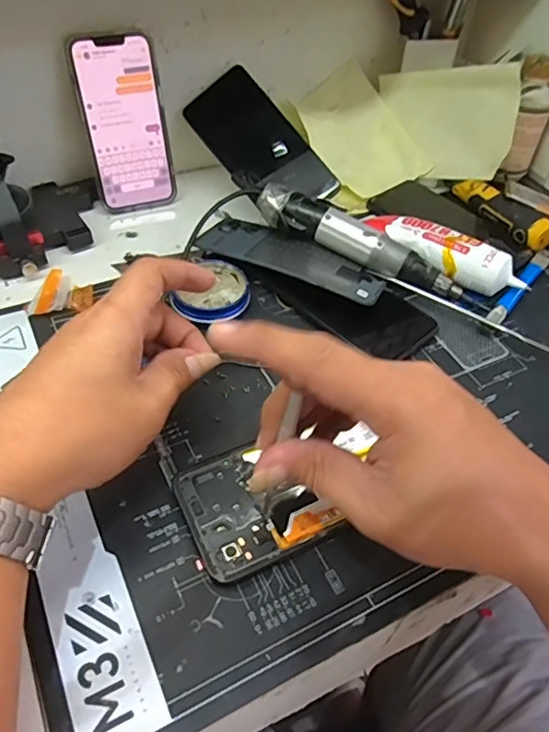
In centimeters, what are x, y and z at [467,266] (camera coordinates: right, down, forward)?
(16.4, -8.4, 47.4)

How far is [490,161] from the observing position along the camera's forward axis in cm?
56.6

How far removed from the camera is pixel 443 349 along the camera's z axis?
45.0cm

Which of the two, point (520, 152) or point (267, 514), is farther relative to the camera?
point (520, 152)

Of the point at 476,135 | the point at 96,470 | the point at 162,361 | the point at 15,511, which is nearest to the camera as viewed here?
the point at 15,511

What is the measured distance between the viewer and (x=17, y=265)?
0.468m

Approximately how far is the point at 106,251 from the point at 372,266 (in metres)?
0.241

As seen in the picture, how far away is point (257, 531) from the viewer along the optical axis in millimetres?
329

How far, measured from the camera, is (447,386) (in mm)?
247

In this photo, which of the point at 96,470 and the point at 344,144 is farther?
the point at 344,144

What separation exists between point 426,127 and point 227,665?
536 millimetres

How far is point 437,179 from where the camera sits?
59.9 cm

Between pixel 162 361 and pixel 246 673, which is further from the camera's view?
pixel 162 361

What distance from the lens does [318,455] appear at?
0.271m

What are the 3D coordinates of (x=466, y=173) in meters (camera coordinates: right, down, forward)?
(0.200, -0.200, 0.582)

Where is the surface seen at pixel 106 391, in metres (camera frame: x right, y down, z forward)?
(-0.083, 0.012, 0.275)

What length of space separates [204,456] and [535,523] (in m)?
0.205

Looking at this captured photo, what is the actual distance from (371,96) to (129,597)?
0.558 m

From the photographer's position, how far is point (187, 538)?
0.332 metres

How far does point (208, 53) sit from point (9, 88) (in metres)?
0.182

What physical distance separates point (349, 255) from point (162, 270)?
0.711 ft

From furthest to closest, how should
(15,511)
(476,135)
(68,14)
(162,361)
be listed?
(476,135)
(68,14)
(162,361)
(15,511)

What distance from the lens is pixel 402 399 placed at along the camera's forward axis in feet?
0.768
